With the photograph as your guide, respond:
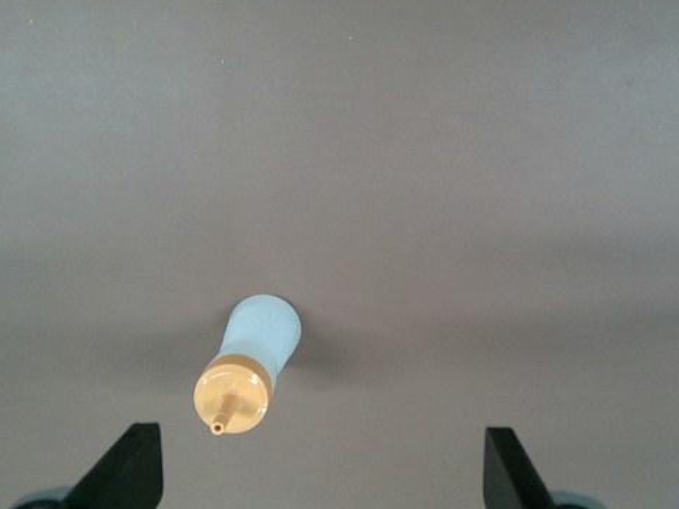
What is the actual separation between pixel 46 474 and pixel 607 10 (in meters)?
0.711

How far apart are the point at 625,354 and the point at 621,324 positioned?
3.2 cm

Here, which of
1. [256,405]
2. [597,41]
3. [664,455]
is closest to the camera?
[256,405]

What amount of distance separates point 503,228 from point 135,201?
349 millimetres

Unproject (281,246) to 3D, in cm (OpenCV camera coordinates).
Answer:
(-5.5, -0.8, 52.8)

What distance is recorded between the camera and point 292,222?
524 mm

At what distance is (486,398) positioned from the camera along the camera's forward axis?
55.0 centimetres

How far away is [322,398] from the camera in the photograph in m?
0.556

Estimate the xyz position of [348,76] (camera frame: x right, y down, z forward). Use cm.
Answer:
(0.8, -16.3, 49.6)

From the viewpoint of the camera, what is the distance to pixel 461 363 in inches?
21.41

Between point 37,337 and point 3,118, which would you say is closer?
point 3,118

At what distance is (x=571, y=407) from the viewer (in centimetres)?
54.9

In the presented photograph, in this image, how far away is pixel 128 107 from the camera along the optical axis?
509mm

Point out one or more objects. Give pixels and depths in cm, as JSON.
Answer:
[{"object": "bottle", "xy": [248, 366], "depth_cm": 39.4}]

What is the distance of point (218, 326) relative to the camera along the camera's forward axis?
546mm

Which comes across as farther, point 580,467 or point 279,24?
point 580,467

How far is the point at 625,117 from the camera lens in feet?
1.619

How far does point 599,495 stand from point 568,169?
34.2 centimetres
